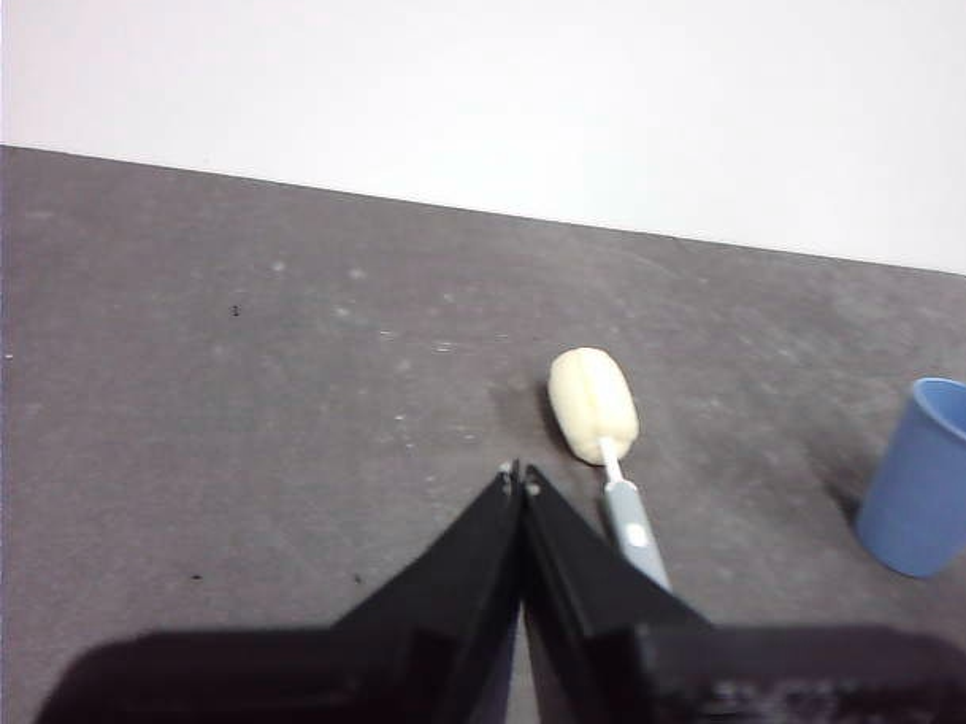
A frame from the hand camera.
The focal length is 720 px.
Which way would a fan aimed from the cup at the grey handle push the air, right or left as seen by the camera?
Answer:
left
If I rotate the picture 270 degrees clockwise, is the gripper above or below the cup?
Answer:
below
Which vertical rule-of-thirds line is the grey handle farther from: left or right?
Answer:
left
